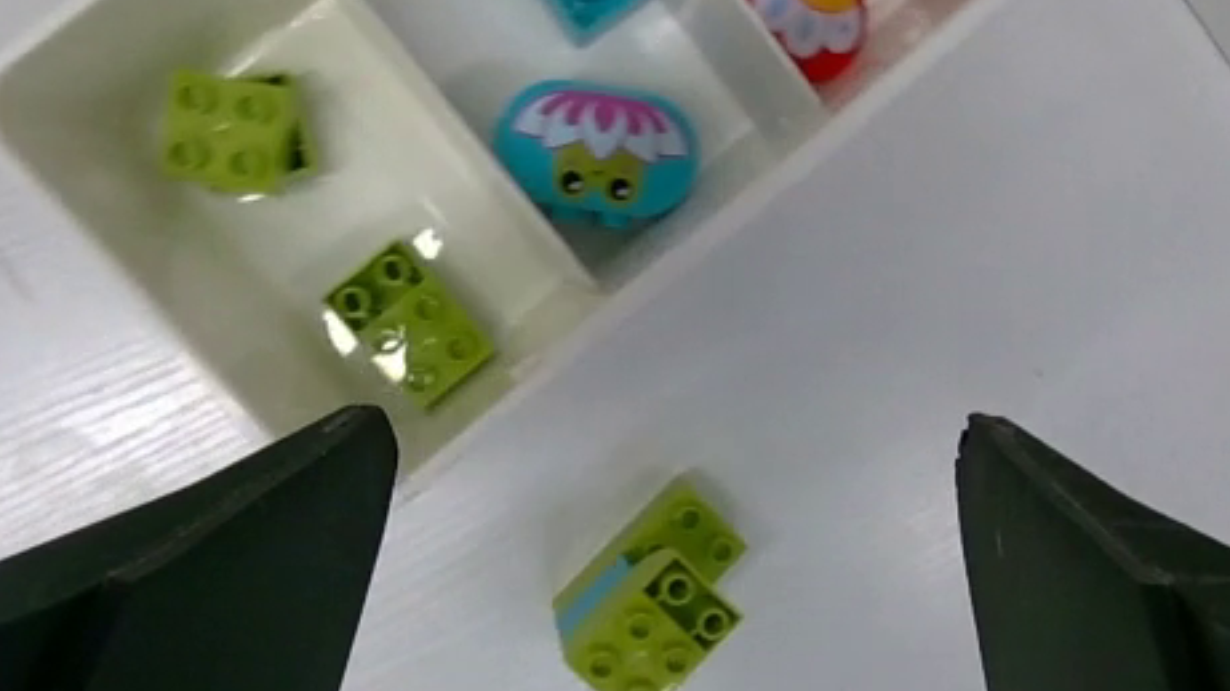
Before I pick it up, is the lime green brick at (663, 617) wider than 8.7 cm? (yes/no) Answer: no
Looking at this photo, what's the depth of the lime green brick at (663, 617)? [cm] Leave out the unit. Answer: 32.0
